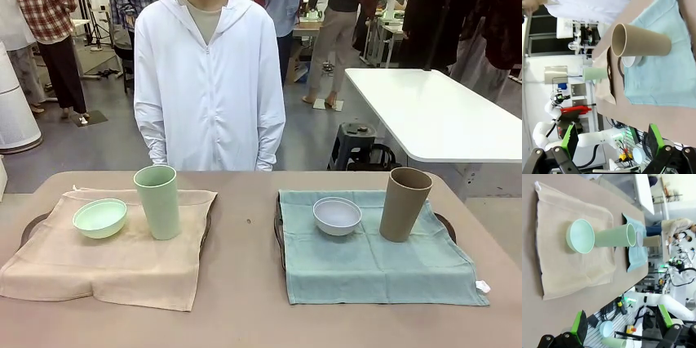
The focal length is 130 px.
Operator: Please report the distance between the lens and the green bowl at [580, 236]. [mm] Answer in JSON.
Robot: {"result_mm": 463}
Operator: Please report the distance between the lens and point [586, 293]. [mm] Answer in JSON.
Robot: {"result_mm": 592}
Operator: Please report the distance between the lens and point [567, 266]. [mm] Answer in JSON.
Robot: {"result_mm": 447}
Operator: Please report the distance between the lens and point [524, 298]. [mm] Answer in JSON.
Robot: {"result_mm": 309}
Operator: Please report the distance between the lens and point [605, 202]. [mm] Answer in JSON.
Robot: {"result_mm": 759}
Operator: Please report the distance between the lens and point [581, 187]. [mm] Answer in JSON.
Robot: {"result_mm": 545}
